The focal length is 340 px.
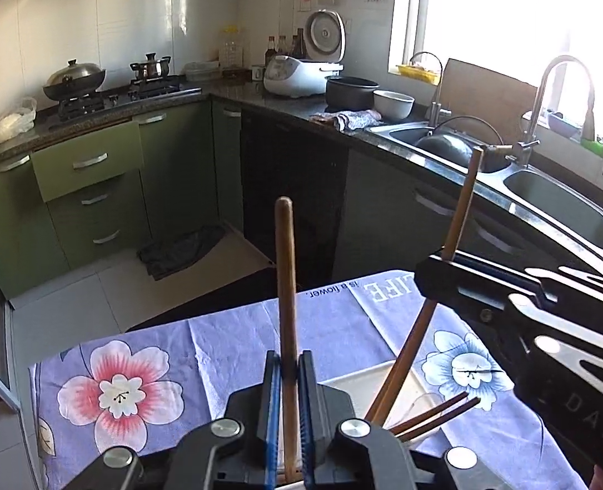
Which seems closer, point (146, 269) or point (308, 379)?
point (308, 379)

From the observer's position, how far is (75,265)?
1.46 metres

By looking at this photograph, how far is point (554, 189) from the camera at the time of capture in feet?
2.84

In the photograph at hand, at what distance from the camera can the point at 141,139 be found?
138.1 cm

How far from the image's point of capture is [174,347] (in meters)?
0.41

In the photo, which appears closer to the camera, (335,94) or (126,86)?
(335,94)

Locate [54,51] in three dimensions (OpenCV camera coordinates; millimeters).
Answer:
(-1302, -1098, 1264)

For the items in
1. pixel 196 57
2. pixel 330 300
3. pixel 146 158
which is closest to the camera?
pixel 330 300

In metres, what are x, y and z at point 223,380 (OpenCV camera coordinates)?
(-0.094, 0.163, 0.382)

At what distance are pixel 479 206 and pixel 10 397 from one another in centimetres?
164.6

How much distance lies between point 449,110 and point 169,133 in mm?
1210

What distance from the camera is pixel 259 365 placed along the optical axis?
15.96 inches

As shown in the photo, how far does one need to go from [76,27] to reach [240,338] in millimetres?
1950

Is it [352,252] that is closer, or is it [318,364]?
[318,364]

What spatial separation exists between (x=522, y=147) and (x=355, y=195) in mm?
565

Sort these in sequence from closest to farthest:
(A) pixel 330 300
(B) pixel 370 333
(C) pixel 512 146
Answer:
(B) pixel 370 333 → (A) pixel 330 300 → (C) pixel 512 146

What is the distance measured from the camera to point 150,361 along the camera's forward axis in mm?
392

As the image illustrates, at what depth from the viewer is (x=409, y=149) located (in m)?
0.89

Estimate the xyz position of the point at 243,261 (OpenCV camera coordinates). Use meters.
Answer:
(-0.296, 0.080, 1.725)

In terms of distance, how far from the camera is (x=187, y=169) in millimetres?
1632

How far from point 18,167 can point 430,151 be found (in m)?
1.56

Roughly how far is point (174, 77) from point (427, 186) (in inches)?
62.44

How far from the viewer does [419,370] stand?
1.348 feet
